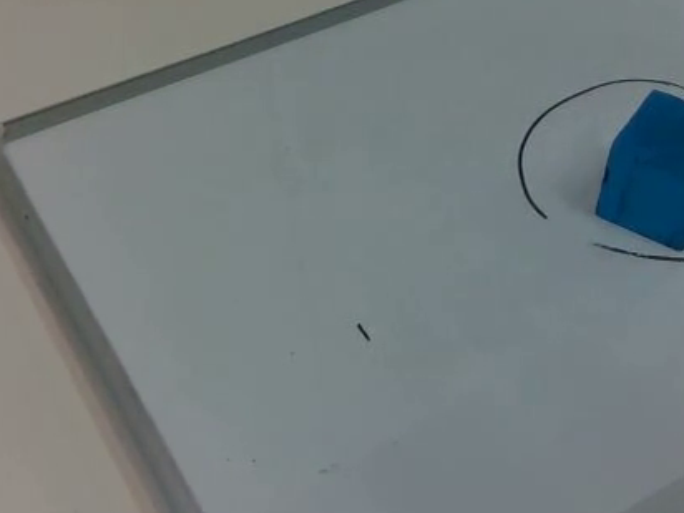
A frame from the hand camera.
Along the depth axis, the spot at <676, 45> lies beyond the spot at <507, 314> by 141 mm.
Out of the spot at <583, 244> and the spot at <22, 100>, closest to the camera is the spot at <583, 244>.
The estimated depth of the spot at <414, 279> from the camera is 506 mm.
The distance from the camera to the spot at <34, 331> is 494 mm.
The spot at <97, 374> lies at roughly 473 mm from the camera.
